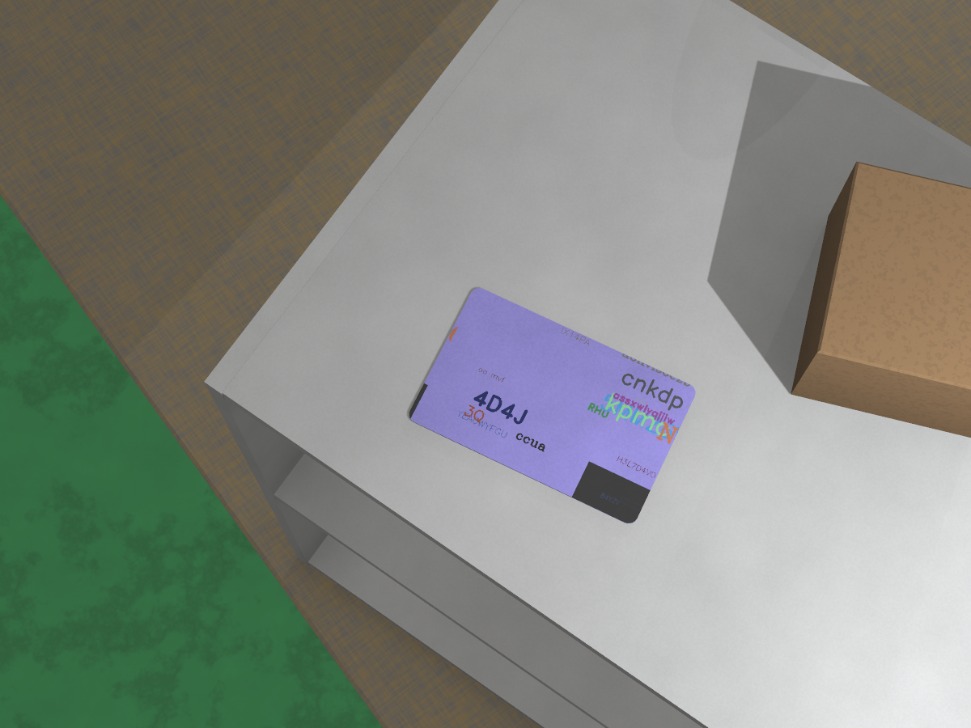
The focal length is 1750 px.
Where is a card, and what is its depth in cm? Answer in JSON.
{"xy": [553, 404], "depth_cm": 60.3}
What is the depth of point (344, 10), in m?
1.01
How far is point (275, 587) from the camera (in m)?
1.70
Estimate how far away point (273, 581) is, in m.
1.70
